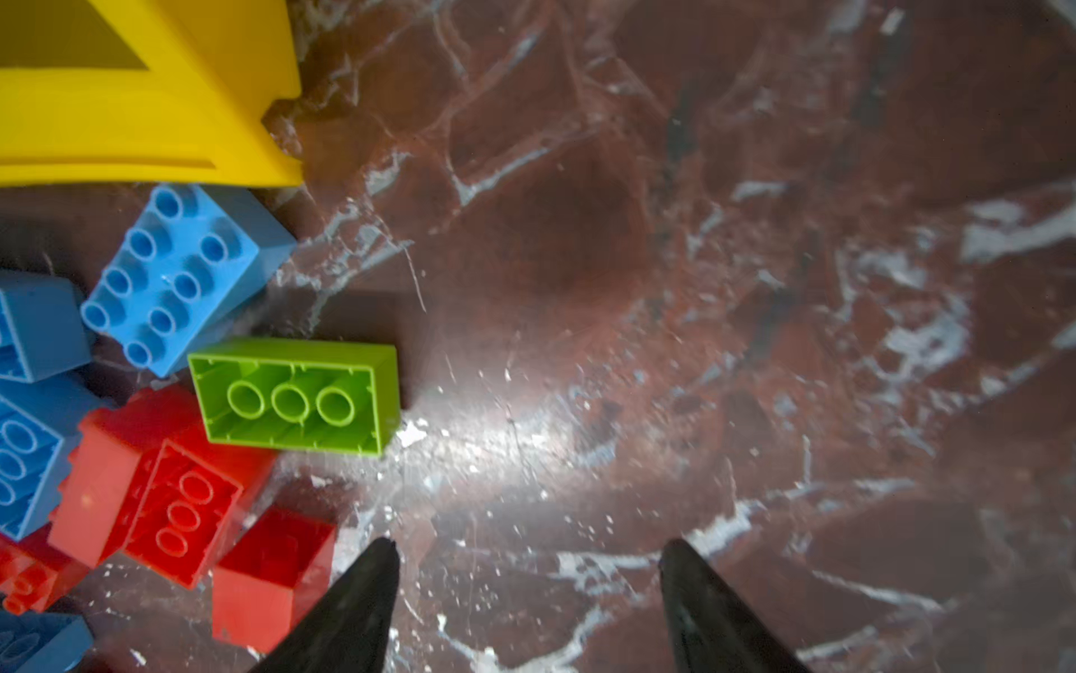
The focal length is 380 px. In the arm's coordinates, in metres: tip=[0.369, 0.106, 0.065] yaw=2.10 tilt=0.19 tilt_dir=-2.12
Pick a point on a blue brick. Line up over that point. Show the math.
Blue brick: pixel (207, 246)
Spot straight below the gripper: (540, 428)
Offset right in the image ≈ -0.104 m
Offset up in the image ≈ 0.066 m
Image right, in the arm's axes = (cos(yaw), sin(yaw)) = (cos(2.10), sin(2.10)) = (-0.505, 0.863)
Image up, in the arm's axes = (-sin(yaw), cos(yaw)) = (-0.863, -0.505)
Move = offset right · image right + offset up · image up = -0.104 · (-0.505, 0.863) + 0.066 · (-0.863, -0.505) = (-0.004, -0.123) m
Target = tip + move = (0.369, 0.106) + (-0.004, -0.123) = (0.365, -0.017) m
Distance to move = √((-0.004)² + (-0.123)²) = 0.123 m
Lined up already (within 0.02 m)? 0.123 ≥ 0.02, so no
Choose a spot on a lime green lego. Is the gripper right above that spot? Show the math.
Lime green lego: pixel (286, 393)
Spot straight below the gripper: (540, 428)
Offset right in the image ≈ -0.090 m
Offset up in the image ≈ 0.018 m
Image right, in the arm's axes = (cos(yaw), sin(yaw)) = (cos(2.10), sin(2.10)) = (-0.505, 0.863)
Image up, in the arm's axes = (-sin(yaw), cos(yaw)) = (-0.863, -0.505)
Move = offset right · image right + offset up · image up = -0.090 · (-0.505, 0.863) + 0.018 · (-0.863, -0.505) = (0.030, -0.087) m
Target = tip + move = (0.369, 0.106) + (0.030, -0.087) = (0.399, 0.019) m
Distance to move = √(0.030² + (-0.087)²) = 0.092 m
Lined up (within 0.02 m)? 0.092 ≥ 0.02, so no
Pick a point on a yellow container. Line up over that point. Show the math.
Yellow container: pixel (140, 87)
Spot straight below the gripper: (540, 428)
Offset right in the image ≈ -0.090 m
Offset up in the image ≈ 0.100 m
Image right, in the arm's axes = (cos(yaw), sin(yaw)) = (cos(2.10), sin(2.10)) = (-0.505, 0.863)
Image up, in the arm's axes = (-sin(yaw), cos(yaw)) = (-0.863, -0.505)
Move = offset right · image right + offset up · image up = -0.090 · (-0.505, 0.863) + 0.100 · (-0.863, -0.505) = (-0.041, -0.128) m
Target = tip + move = (0.369, 0.106) + (-0.041, -0.128) = (0.328, -0.022) m
Distance to move = √((-0.041)² + (-0.128)²) = 0.134 m
Lined up already (within 0.02 m)? 0.134 ≥ 0.02, so no
